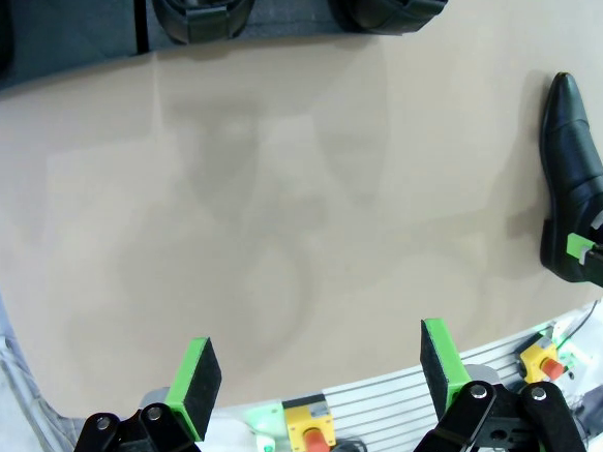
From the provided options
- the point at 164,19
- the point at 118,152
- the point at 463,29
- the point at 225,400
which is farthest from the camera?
the point at 225,400

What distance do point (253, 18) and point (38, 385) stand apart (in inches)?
18.89

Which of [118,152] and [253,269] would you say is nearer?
[118,152]

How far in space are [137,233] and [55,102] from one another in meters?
0.16

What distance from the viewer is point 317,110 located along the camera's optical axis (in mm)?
358

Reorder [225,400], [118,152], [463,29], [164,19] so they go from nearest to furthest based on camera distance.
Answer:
1. [164,19]
2. [118,152]
3. [463,29]
4. [225,400]

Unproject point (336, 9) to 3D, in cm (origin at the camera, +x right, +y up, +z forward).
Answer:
(2.8, 18.0, 27.7)

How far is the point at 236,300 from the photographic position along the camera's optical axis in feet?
1.27

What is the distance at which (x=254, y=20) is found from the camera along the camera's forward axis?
27.0 cm

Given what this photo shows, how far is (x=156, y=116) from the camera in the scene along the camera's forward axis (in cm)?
33.1

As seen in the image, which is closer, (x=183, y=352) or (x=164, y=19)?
(x=164, y=19)

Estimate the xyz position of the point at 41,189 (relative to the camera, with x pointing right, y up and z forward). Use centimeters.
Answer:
(-26.7, 3.8, 32.1)

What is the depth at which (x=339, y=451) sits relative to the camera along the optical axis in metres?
0.62

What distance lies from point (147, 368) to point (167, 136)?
25.7 cm

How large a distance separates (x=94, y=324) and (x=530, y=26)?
0.64 m

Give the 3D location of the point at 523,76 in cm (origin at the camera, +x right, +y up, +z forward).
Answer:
(27.9, 19.2, 39.1)

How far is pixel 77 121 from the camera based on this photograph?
0.32m

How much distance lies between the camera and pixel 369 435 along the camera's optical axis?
25.14 inches

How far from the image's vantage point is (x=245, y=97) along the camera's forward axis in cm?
34.3

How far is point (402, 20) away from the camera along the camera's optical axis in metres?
0.22

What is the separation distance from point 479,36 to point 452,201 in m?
0.20

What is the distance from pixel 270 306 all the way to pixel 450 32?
36.6 centimetres

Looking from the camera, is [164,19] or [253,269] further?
[253,269]
